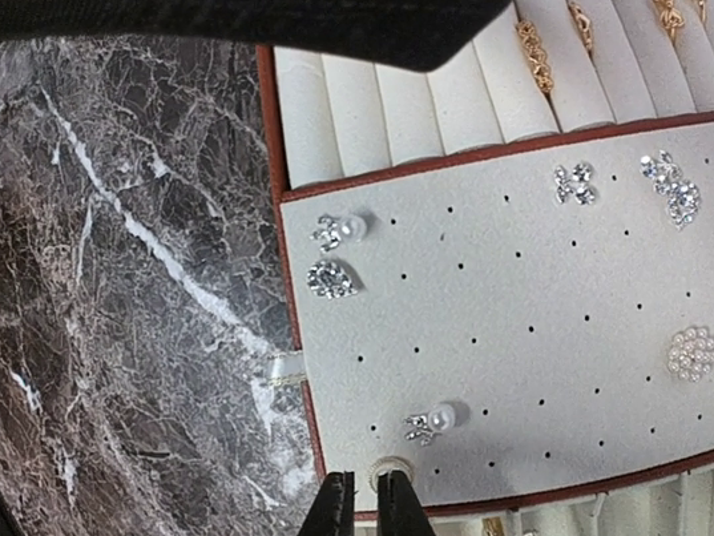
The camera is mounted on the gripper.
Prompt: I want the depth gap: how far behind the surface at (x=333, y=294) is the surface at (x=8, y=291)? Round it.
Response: 0.07 m

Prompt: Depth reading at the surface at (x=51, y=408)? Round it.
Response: 0.18 m

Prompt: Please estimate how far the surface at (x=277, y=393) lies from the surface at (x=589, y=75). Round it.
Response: 0.14 m

